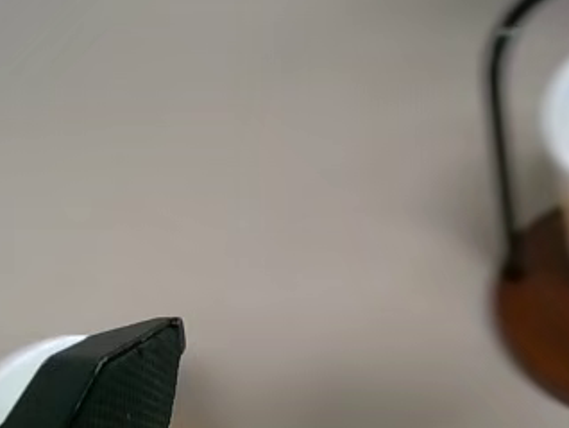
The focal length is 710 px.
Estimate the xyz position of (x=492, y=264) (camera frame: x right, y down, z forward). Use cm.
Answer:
(8.9, 2.1, 29.7)

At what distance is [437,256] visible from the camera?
30.8cm

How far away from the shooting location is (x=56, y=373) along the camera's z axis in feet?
0.252

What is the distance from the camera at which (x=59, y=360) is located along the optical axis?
0.263 ft

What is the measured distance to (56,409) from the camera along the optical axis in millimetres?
70

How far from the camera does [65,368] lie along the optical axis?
0.078 metres

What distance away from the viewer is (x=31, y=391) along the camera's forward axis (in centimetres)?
7.4

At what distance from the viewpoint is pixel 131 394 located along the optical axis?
0.276 ft

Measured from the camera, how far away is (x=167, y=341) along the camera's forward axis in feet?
0.322

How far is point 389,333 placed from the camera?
0.955 feet

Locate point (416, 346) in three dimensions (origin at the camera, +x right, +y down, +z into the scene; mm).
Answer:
(54, 54, 283)

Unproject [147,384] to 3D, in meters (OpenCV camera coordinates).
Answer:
(-0.018, 0.022, 0.091)
